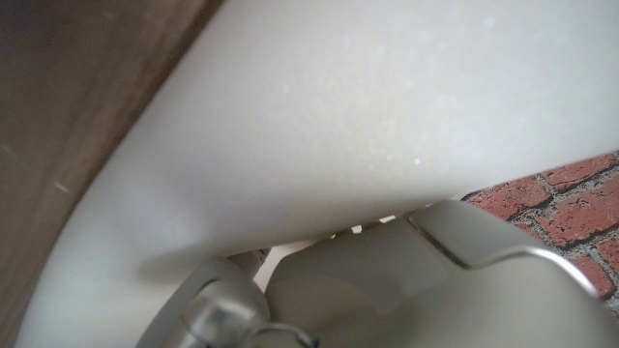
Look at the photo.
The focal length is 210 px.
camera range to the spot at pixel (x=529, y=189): 0.34 meters
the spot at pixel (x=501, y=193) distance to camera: 0.35 meters
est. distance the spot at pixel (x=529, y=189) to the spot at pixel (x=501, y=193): 0.03 meters
